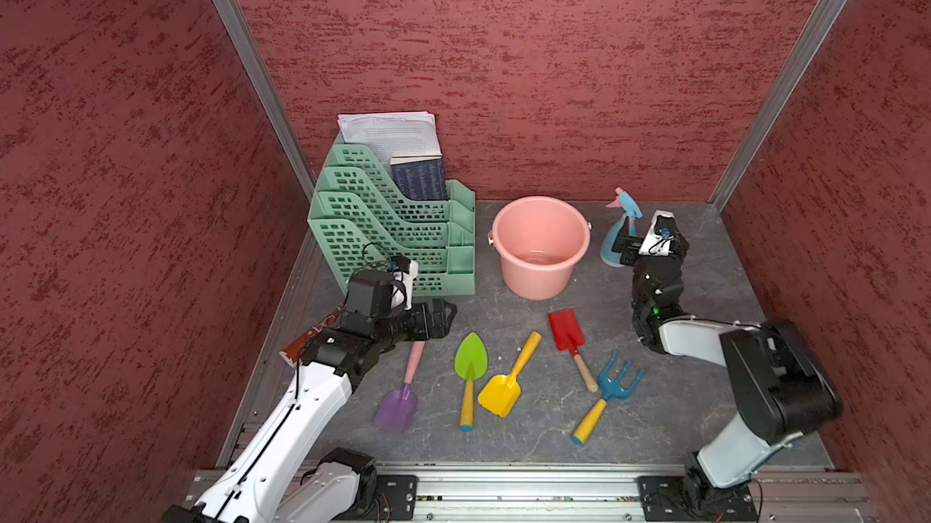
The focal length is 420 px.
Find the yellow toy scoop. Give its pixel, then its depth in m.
(499, 395), 0.869 m
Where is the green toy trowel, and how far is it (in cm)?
(471, 354), 92.7 cm
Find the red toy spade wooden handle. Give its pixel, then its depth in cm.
(569, 335), 96.2 cm
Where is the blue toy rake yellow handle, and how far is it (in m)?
(611, 390), 0.894 m
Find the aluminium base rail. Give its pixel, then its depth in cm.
(486, 498), 77.1 cm
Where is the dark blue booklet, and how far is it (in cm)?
(421, 180), 110.0 cm
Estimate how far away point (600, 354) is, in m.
0.935
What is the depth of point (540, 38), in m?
0.885
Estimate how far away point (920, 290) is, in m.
0.667
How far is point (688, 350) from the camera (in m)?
0.646
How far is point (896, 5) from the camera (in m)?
0.711
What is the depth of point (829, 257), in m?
0.854
